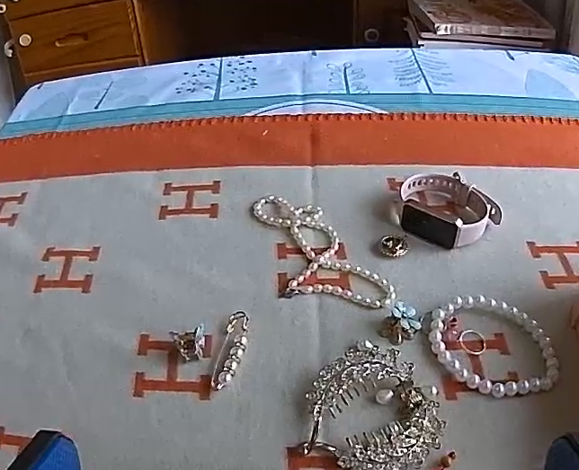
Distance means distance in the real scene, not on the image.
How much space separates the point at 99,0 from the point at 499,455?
123.0cm

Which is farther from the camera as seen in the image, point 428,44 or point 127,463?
point 428,44

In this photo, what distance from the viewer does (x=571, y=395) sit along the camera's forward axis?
0.893 feet

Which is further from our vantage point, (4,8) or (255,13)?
(255,13)

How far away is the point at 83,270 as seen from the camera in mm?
369

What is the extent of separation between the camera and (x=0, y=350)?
32.2cm

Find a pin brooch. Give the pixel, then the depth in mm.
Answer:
(231, 349), 308 mm

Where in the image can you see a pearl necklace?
[318,251]

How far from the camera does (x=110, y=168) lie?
454 millimetres

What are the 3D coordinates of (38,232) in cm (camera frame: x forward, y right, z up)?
(40.3, -19.7, 0.5)

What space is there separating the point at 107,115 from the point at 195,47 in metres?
1.017

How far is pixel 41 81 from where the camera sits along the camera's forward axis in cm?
127.2

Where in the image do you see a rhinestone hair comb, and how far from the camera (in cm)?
(382, 407), 28.0 cm

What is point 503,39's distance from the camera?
2.938 ft

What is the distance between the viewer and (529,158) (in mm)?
432

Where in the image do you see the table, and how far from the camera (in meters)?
(94, 229), 0.399 meters

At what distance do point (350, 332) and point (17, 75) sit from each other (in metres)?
1.368

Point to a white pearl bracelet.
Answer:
(494, 346)

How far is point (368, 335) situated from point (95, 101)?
40.0 cm

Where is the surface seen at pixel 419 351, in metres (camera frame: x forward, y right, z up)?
(0.305, 0.074, -0.066)

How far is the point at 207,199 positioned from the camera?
41.4 centimetres

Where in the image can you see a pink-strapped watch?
(445, 209)
